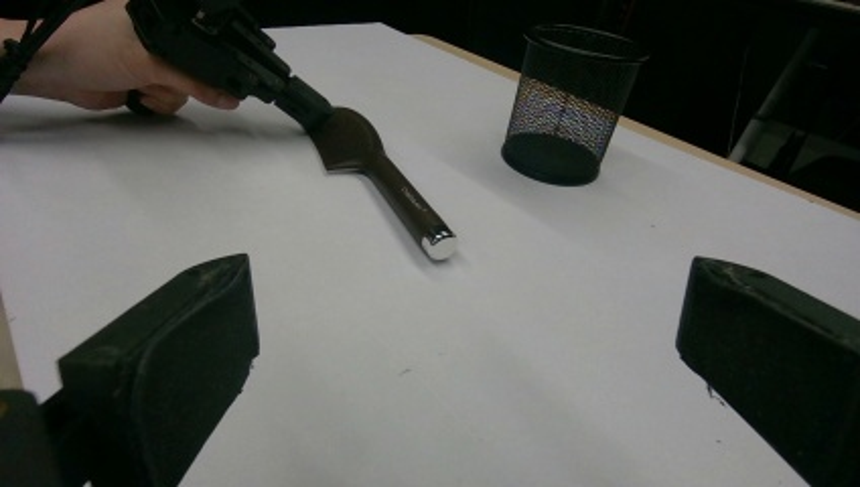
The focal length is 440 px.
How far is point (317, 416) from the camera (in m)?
0.170
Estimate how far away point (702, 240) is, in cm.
30.3
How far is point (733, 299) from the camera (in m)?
0.076
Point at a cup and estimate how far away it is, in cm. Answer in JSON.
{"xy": [583, 61], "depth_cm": 28.6}
